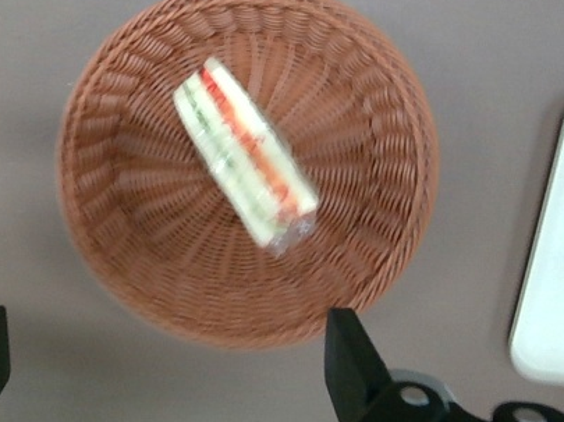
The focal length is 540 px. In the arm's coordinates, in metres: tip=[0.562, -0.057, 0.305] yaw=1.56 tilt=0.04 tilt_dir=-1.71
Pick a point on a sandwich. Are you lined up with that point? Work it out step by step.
Sandwich: at (244, 153)
Spot straight below the gripper: (205, 166)
Gap right in the picture ≈ 0.027 m
Gap up in the picture ≈ 0.011 m
Picture right, in the arm's axes = (cos(yaw), sin(yaw)) = (cos(1.56), sin(1.56)) = (0.011, 1.000)
Picture up, in the arm's axes = (-sin(yaw), cos(yaw)) = (-1.000, 0.011)
Move = gap right × picture right + gap up × picture up = 0.027 × (0.011, 1.000) + 0.011 × (-1.000, 0.011) = (-0.011, 0.027) m
New position = tip + move = (0.562, -0.057) + (-0.011, 0.027) = (0.551, -0.030) m
Distance to move = √((-0.011)² + 0.027²) = 0.029 m
Lined up (within 0.02 m)? 0.029 ≥ 0.02, so no
